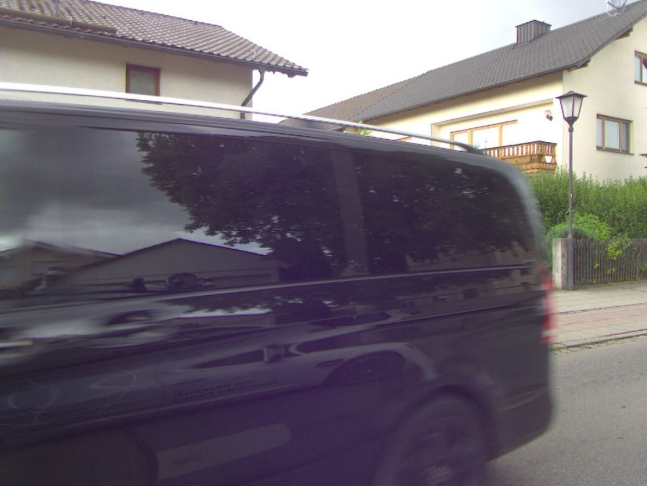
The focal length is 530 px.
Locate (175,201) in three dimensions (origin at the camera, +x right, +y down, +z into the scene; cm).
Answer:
(-67, -18, 236)

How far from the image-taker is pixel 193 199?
92.9 inches

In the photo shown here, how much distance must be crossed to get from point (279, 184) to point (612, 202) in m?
15.6

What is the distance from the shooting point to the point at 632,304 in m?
10.3

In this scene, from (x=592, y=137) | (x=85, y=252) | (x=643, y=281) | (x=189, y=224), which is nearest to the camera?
(x=85, y=252)

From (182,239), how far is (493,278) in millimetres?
1507

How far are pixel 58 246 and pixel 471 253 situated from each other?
190 centimetres

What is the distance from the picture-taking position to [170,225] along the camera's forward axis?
249cm

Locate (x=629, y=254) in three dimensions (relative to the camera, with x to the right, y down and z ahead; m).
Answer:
(7.63, 0.25, 14.07)

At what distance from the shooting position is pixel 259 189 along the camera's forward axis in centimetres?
213

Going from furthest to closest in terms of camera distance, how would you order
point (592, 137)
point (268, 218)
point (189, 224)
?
point (592, 137) → point (189, 224) → point (268, 218)

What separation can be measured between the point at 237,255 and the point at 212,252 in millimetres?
207

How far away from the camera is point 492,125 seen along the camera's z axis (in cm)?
2349

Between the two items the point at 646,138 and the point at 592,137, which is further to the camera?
the point at 646,138

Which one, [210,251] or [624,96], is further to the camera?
[624,96]

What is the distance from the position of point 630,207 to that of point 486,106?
8951mm

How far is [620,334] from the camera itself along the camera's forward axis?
7.74 metres

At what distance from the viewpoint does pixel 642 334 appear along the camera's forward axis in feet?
25.6

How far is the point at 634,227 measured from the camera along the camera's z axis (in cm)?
1478

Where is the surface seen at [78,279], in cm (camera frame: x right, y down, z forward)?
(-152, 22, 321)

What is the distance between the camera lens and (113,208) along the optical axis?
185 centimetres

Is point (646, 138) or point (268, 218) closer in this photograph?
point (268, 218)

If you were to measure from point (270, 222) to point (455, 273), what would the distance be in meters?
0.96
